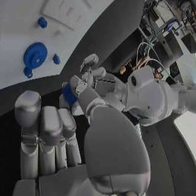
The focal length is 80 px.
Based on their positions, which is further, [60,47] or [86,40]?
[86,40]

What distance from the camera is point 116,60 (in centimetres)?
134.3

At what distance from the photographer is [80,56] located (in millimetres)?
344

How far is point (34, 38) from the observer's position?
4.94 inches

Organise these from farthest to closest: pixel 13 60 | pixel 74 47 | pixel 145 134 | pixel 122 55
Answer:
pixel 145 134, pixel 122 55, pixel 74 47, pixel 13 60

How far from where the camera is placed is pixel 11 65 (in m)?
0.111

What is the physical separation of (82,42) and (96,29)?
0.218 ft

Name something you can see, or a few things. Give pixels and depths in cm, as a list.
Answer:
- round blue disc (34, 53): 13.8 cm

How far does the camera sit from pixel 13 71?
0.412 feet

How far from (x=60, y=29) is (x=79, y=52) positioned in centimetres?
15.1

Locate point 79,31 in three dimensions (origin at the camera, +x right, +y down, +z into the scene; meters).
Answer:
(-0.046, -0.165, 0.224)

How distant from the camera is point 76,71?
1.419 feet

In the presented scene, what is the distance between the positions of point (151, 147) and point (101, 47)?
6.822ft

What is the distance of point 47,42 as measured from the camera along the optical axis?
165 millimetres

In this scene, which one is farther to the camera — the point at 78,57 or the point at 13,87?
the point at 78,57

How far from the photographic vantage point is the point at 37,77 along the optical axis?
8.79 inches

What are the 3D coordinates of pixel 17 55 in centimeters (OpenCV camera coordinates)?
(-15.8, -8.3, 11.3)

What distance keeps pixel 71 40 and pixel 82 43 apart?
0.206 feet
